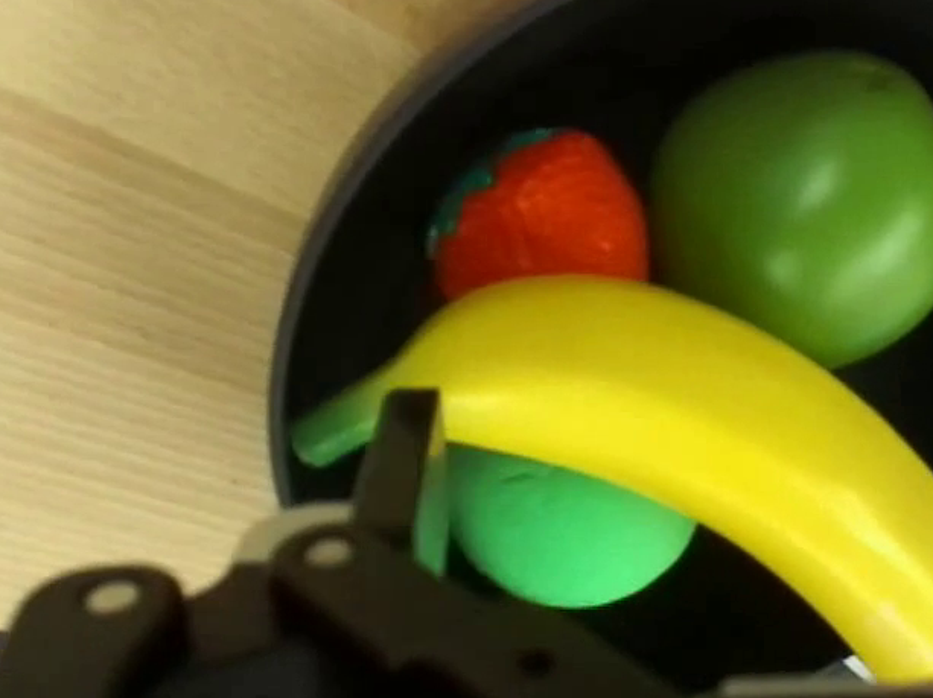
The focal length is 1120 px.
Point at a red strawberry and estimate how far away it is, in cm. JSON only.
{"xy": [548, 212], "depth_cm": 21.4}
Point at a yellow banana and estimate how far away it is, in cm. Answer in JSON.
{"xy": [675, 379], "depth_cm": 18.4}
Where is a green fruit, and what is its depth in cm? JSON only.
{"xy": [813, 204], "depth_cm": 21.2}
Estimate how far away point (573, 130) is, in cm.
23.8
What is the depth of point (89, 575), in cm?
10.4
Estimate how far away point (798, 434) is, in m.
0.187
